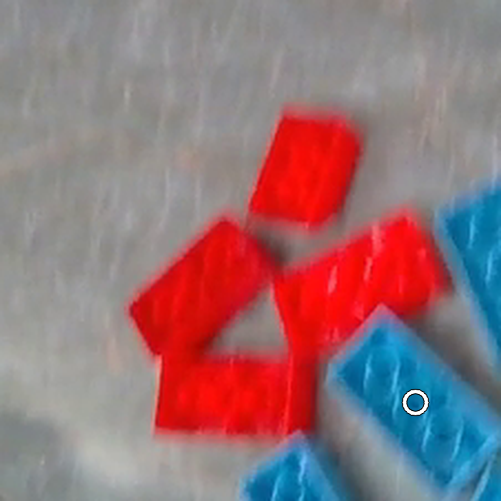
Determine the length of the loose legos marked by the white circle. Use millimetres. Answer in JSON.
{"answer_mm": 63}
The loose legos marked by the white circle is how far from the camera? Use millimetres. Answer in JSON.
{"answer_mm": 308}
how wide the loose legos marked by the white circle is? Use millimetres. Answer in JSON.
{"answer_mm": 31}
